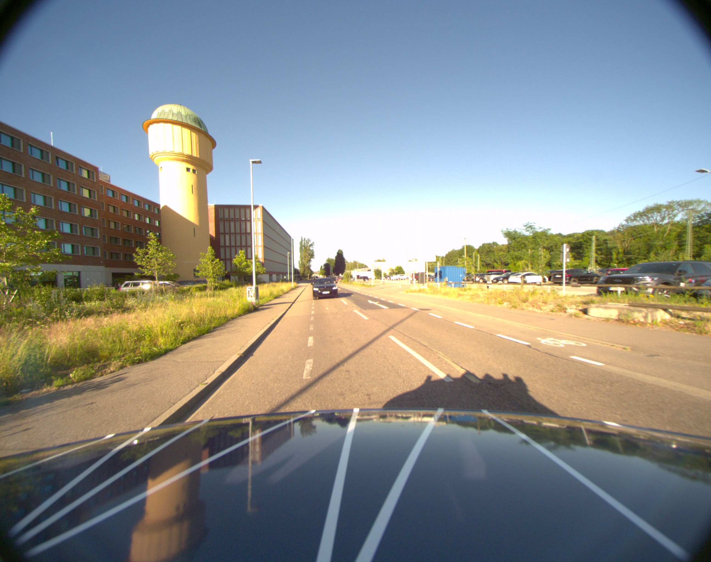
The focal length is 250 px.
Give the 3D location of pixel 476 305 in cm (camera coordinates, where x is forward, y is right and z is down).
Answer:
(1343, 641, 116)

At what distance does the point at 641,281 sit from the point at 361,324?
11.3m

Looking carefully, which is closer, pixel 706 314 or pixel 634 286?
pixel 706 314

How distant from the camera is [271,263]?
74.2 metres

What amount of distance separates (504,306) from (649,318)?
216 inches

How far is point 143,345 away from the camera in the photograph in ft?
20.2

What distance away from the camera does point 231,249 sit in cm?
6549

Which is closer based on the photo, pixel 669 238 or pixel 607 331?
pixel 607 331

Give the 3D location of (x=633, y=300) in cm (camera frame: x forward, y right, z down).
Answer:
(881, 977, 60)

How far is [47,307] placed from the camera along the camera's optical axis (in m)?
9.90

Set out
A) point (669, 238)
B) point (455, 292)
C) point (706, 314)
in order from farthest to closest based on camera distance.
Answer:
1. point (669, 238)
2. point (455, 292)
3. point (706, 314)

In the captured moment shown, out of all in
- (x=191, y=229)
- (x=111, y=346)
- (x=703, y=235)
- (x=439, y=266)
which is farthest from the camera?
(x=703, y=235)

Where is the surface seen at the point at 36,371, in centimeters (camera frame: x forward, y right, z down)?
(391, -501, 138)

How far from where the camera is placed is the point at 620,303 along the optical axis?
8.79 meters

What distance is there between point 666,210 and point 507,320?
115254 millimetres

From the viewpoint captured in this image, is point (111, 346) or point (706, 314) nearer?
point (111, 346)

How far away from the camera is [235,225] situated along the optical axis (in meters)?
65.4

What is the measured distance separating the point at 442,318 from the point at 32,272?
62.9ft

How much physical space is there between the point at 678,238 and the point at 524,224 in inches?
4384

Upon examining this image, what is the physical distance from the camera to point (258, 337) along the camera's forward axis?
7462 millimetres

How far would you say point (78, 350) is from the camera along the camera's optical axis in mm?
5239

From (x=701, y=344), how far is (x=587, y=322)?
267cm

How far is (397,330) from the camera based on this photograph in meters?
7.75
